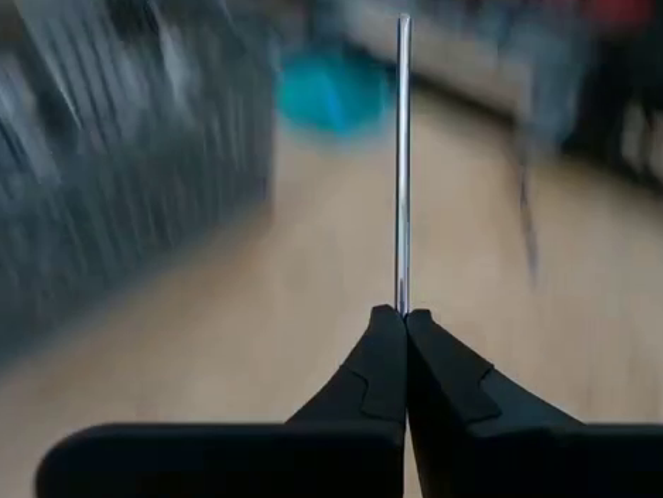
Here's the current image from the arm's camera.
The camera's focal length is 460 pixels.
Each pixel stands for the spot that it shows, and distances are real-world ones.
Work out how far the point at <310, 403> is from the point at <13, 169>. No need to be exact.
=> 0.23 m
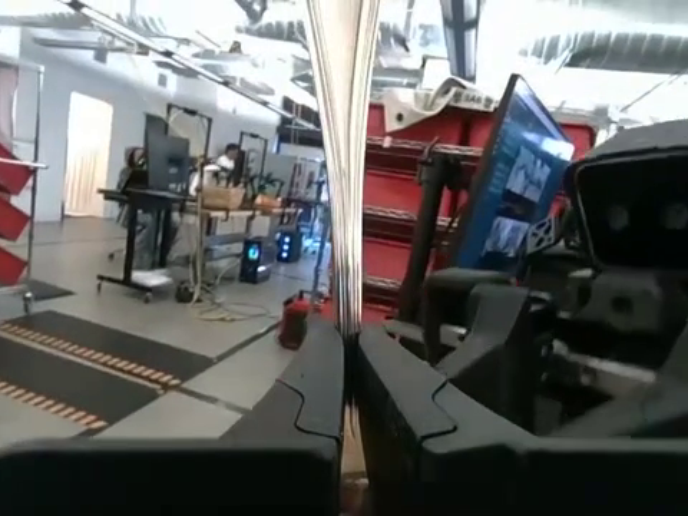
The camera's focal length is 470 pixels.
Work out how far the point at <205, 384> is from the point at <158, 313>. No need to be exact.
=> 1.22 m
